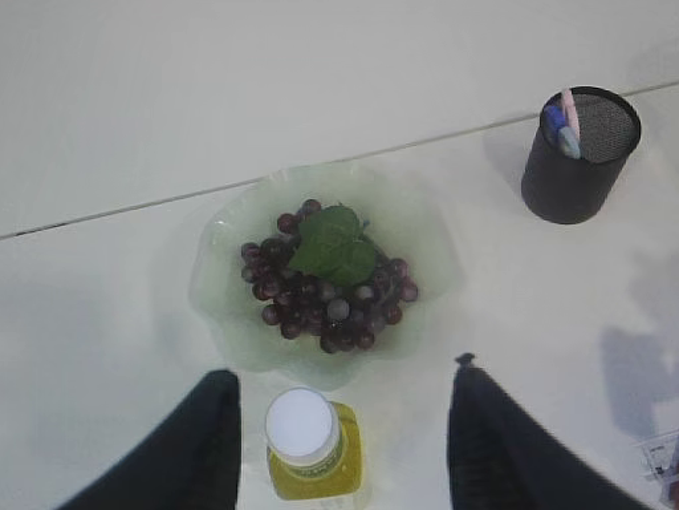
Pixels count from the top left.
In terms of depth, which comes first from the camera: the surface at 137,53 or the surface at 163,295?
The surface at 163,295.

Compute the depth of the surface at 654,185 in camera coordinates.
25.2 in.

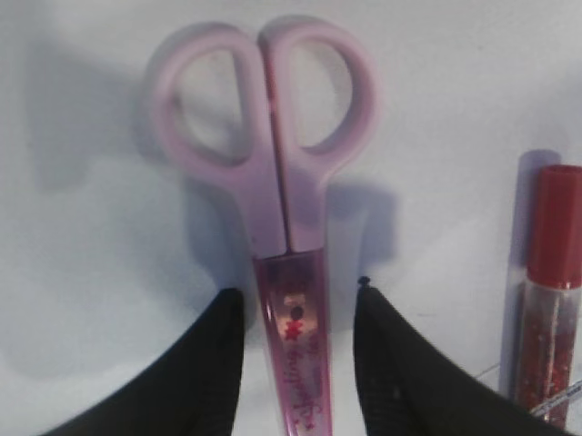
In terms of depth, which comes first from the camera: the surface at 163,411 or the surface at 521,88?
The surface at 163,411.

Compute the depth of the surface at 326,143 in camera coordinates.
4.5 in.

